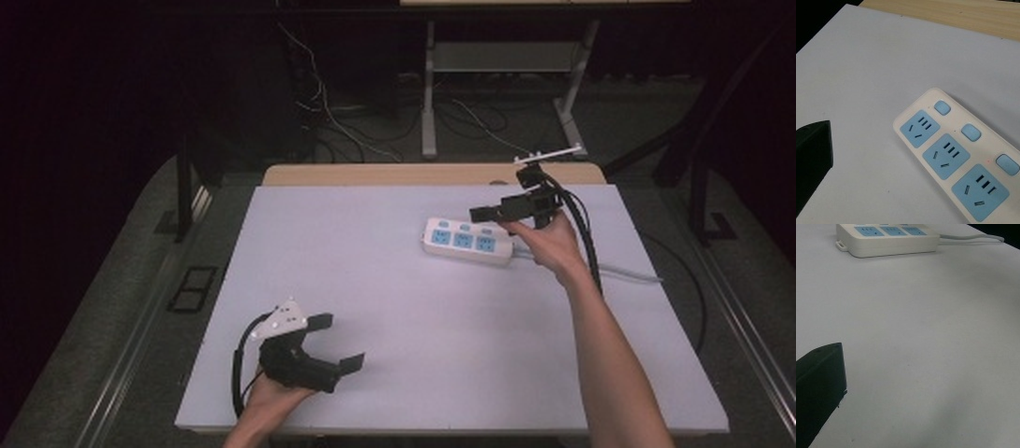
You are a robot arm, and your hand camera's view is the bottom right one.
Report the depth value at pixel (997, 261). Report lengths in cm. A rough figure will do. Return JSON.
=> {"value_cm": 41}
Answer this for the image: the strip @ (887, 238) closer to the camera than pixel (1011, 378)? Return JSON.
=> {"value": false}
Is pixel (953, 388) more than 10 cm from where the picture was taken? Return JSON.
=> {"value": true}
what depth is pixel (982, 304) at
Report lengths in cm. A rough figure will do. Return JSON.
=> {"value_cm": 28}
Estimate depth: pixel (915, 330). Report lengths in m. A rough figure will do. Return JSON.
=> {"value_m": 0.21}
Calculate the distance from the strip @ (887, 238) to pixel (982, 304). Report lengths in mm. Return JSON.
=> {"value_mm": 168}
